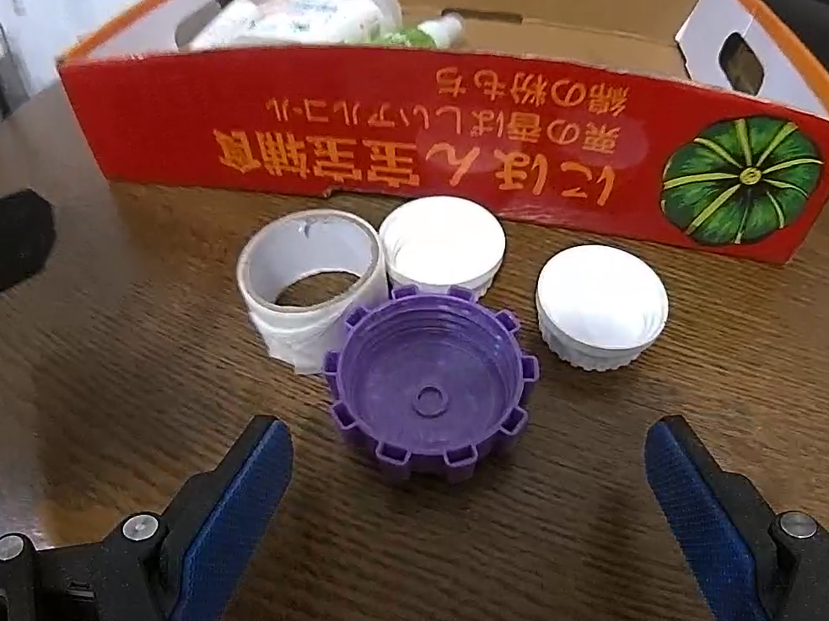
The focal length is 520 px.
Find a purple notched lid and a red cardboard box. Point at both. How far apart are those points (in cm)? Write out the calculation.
Purple notched lid: at (429, 384), depth: about 13.4 cm
Red cardboard box: at (443, 145), depth: about 17.0 cm
Difference across the image: about 7.2 cm
Depth difference = 17.0 - 13.4 = 3.6 cm
Straight-line distance = sqrt(difference across the image^2 + depth difference^2) = sqrt(7.2^2 + 3.6^2) = 8.0 cm
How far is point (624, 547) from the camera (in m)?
0.116
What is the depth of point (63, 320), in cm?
15.6
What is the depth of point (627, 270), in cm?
15.8
